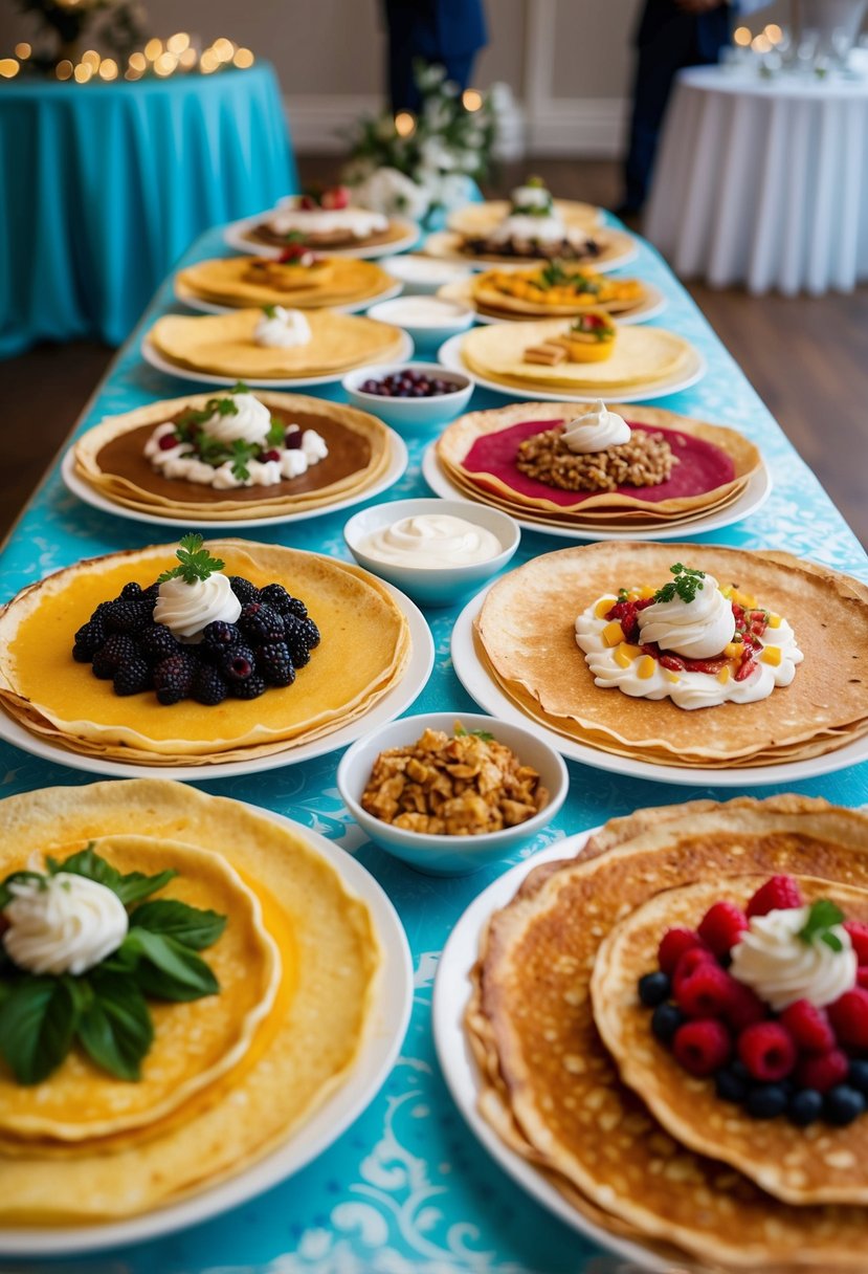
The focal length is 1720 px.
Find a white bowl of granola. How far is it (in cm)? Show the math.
Pixel: (447, 796)
Edge pixels: (337, 786), (566, 789)
Size in pixels = sqrt((566 - 337)**2 + (789 - 786)**2) = 229 px
True size ~ 13.1 cm
Depth = focal length * true size / size in pixels = 1720 * 13.1 / 229 = 98.4 cm
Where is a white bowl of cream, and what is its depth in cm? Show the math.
Pixel: (432, 546)
Edge pixels: (347, 542), (514, 550)
Size in pixels = sqrt((514 - 347)**2 + (550 - 542)**2) = 167 px
True size ~ 12.3 cm
Depth = focal length * true size / size in pixels = 1720 * 12.3 / 167 = 126.7 cm
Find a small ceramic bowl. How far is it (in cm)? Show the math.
Pixel: (449, 848)
Edge pixels: (342, 794), (564, 794)
Size in pixels = 564 - 342 = 222 px
True size ~ 12.6 cm
Depth = focal length * true size / size in pixels = 1720 * 12.6 / 222 = 97.6 cm
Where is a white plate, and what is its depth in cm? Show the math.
Pixel: (641, 532)
Edge pixels: (431, 489), (750, 514)
Size in pixels = sqrt((750 - 431)**2 + (514 - 489)**2) = 320 px
True size ~ 25.4 cm
Depth = focal length * true size / size in pixels = 1720 * 25.4 / 320 = 136.5 cm
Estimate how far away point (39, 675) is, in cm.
112.3
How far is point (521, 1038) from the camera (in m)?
0.875
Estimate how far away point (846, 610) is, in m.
1.207
